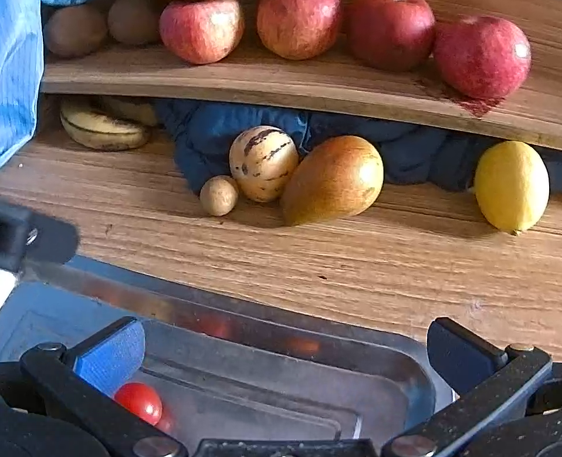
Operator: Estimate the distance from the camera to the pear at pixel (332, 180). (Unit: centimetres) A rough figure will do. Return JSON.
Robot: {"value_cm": 27}
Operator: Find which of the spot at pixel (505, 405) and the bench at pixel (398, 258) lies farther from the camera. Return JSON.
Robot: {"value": "bench at pixel (398, 258)"}
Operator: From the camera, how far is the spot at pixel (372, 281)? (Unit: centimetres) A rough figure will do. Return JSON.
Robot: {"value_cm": 27}
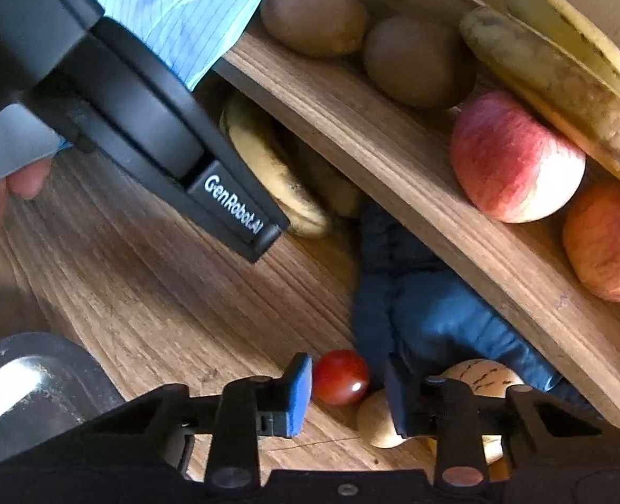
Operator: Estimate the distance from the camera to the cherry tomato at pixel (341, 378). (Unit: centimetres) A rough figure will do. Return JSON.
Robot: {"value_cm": 16}
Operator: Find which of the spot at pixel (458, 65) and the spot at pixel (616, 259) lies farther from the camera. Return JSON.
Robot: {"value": "spot at pixel (458, 65)"}
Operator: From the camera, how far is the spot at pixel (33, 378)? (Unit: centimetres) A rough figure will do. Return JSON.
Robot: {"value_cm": 13}
